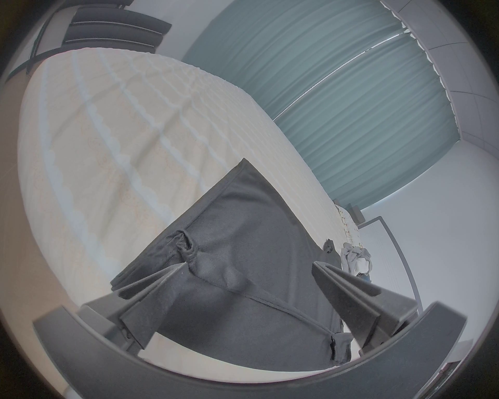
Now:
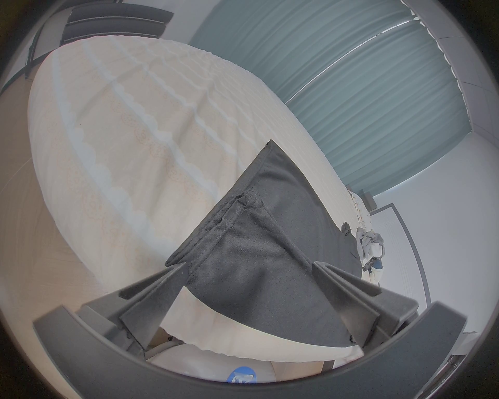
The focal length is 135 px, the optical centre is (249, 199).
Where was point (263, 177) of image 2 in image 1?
[228, 198]
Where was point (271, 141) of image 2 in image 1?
[244, 160]
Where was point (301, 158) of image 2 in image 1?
[281, 175]
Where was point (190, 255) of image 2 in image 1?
[134, 278]
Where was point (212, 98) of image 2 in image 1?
[185, 116]
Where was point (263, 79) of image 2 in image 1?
[253, 95]
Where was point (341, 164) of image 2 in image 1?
[329, 179]
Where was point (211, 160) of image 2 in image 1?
[169, 183]
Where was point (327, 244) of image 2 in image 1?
[302, 265]
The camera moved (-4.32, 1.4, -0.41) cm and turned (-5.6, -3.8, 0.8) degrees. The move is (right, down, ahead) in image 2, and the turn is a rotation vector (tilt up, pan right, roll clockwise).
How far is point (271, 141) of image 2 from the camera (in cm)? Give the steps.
Match in image 1: (244, 160)
Lens distortion: small
With the camera's turn undone = (244, 160) rotated by (5.6, 3.8, -0.8) degrees = (252, 145)
Disparity in x = 252 - 271 = -19 px
Pixels from centre = 252 - 249 = 3 px
Depth = (focal length × move right - pixels from centre × move ahead) / disparity = (135 × (-4.32) - 3 × (-0.41)) / (-19) = (-583.2 - (-1.23)) / (-19) = -581.97 / (-19) = 30.6 cm
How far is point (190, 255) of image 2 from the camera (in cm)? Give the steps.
Match in image 1: (134, 278)
Lens distortion: too large to triangulate
Estimated depth ≈ 9.9 cm
